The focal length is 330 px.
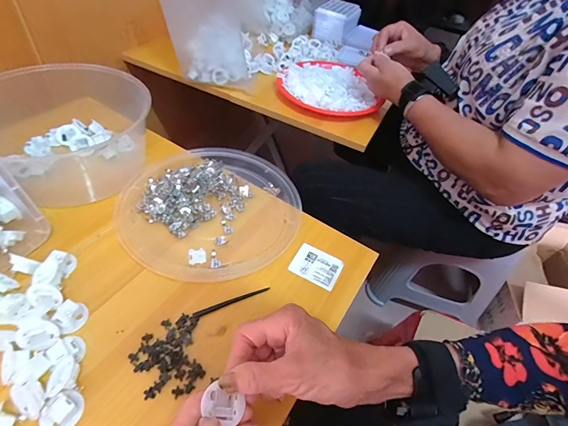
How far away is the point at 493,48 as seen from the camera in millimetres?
475

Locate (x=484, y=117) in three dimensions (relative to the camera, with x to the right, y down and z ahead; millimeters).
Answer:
(306, -146, 505)

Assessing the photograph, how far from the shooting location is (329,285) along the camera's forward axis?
399 mm

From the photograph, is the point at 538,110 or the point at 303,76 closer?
the point at 538,110

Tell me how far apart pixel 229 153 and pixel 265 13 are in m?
0.476

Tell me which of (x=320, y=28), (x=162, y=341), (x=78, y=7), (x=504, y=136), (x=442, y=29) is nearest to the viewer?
(x=162, y=341)

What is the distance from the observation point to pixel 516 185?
0.454 metres

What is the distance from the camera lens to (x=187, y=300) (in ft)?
1.172

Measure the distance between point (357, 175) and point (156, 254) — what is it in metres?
0.366

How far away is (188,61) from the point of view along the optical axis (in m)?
0.639

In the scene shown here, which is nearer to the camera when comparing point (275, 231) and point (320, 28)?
point (275, 231)

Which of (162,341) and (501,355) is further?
(162,341)

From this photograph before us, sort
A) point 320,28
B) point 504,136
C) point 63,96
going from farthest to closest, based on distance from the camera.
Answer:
point 320,28 > point 63,96 > point 504,136

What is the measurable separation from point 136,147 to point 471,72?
518 mm

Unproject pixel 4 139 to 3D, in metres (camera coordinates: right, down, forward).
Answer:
(-0.548, -0.144, 0.650)

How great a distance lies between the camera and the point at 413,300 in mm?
849

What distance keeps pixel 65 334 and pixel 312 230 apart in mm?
294

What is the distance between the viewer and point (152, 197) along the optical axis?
44.1 cm

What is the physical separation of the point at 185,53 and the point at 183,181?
315 mm

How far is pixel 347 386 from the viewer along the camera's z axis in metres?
0.238

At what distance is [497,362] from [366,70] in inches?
19.63

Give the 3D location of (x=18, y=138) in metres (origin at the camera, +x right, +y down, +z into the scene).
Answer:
(-0.541, -0.152, 0.674)

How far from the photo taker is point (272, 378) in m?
0.241
